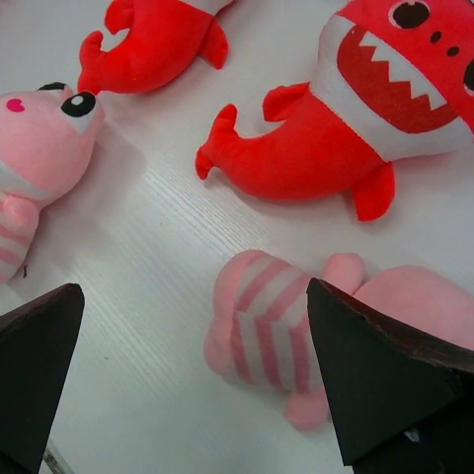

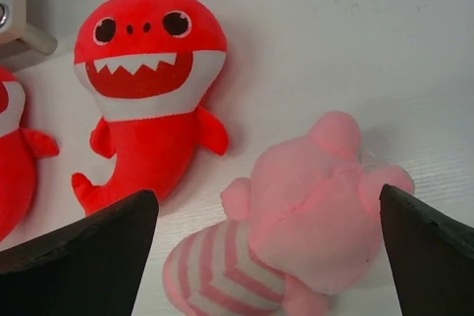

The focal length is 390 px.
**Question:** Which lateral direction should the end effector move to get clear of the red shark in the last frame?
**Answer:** Right

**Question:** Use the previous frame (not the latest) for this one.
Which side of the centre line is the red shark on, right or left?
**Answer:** Right

